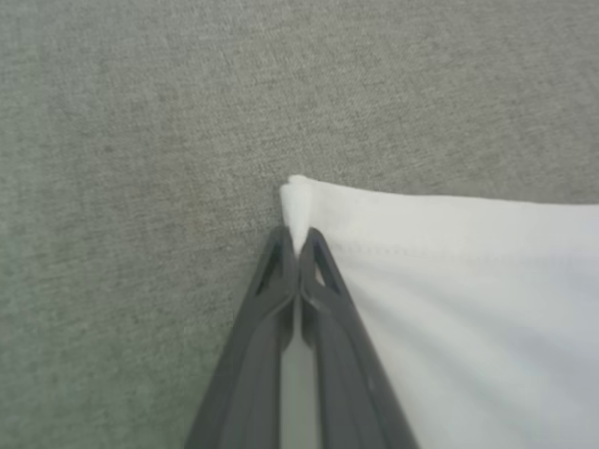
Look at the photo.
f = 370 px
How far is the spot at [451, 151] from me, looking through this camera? about 4.3in
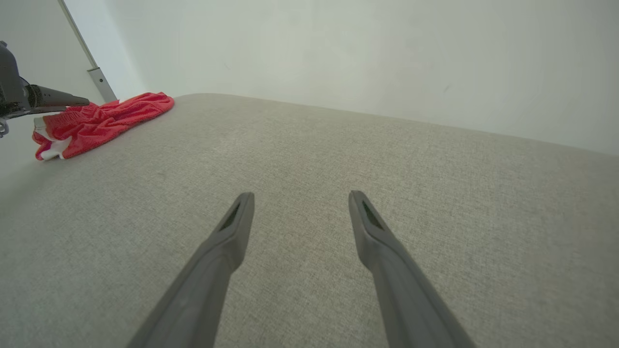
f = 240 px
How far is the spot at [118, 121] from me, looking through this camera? about 14.0in
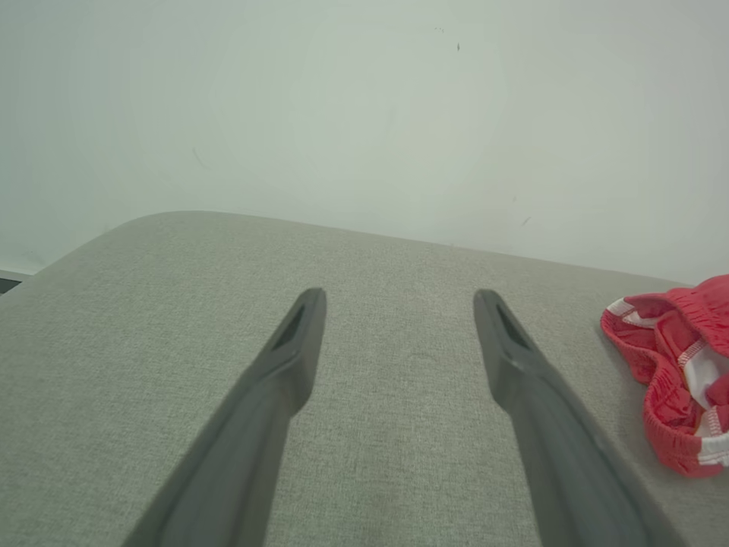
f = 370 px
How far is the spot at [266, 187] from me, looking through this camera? about 25.7in
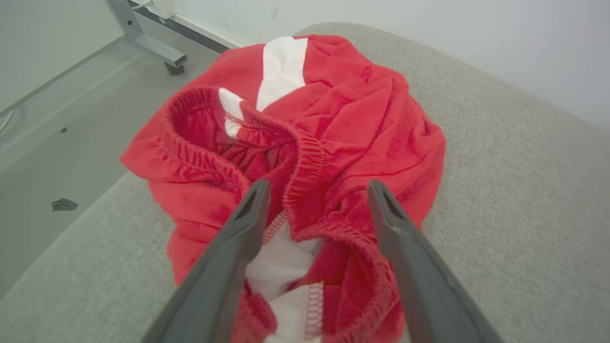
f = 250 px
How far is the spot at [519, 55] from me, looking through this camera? about 13.1in
